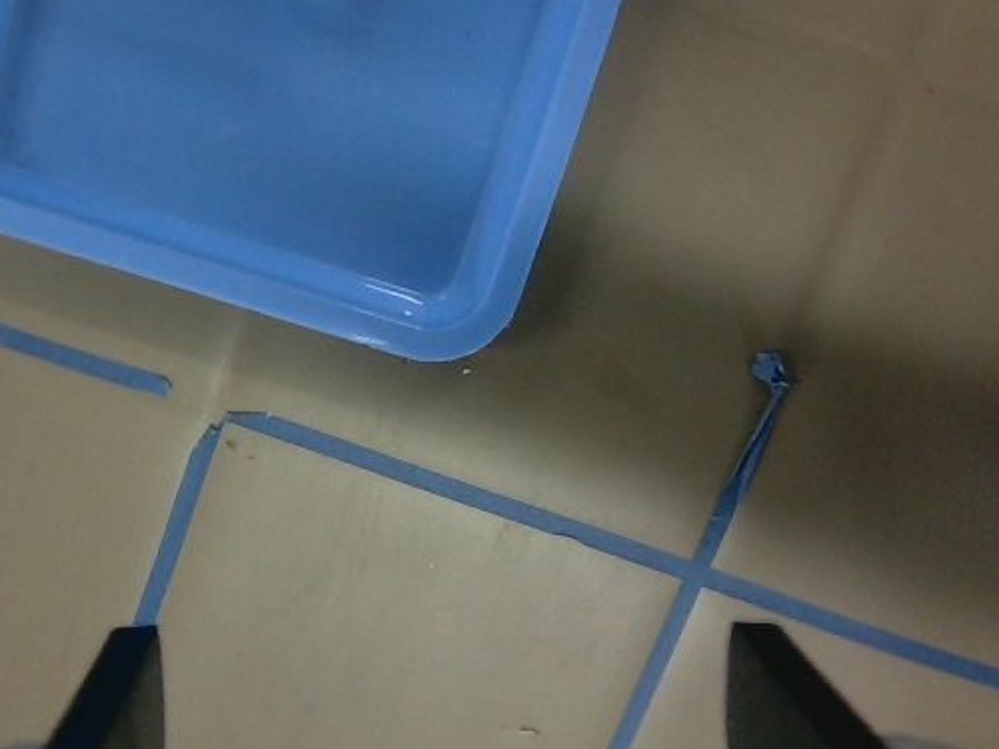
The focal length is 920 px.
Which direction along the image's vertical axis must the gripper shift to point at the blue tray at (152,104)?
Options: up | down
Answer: up
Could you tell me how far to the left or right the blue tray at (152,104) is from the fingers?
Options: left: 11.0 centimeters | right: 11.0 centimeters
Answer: left: 11.0 centimeters
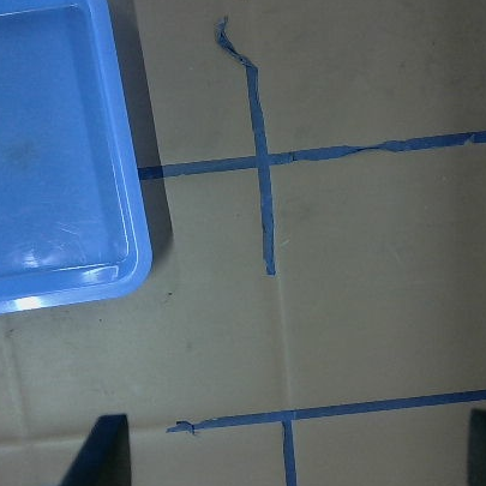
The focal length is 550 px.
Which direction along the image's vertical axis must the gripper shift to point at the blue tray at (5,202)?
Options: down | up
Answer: up
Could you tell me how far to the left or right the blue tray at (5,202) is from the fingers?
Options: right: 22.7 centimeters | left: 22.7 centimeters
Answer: left: 22.7 centimeters
